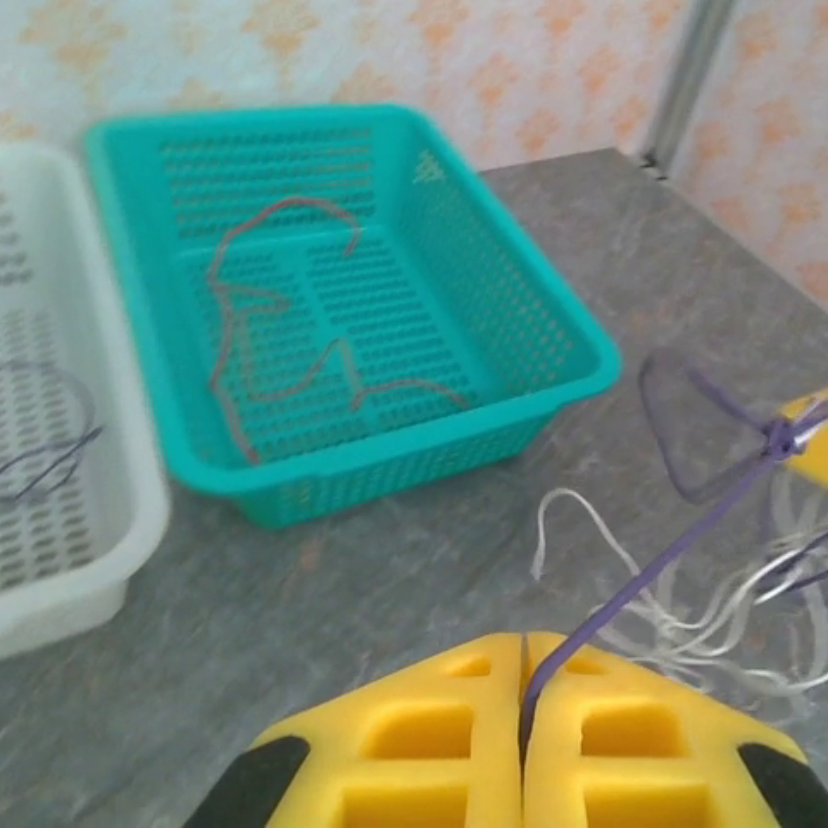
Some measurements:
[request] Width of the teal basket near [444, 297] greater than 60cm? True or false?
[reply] False.
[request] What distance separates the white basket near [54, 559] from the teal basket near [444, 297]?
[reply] Around 32.9cm.
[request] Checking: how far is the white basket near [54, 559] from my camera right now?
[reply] Around 37.0cm.
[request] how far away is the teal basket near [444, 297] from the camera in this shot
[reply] Around 56.5cm.
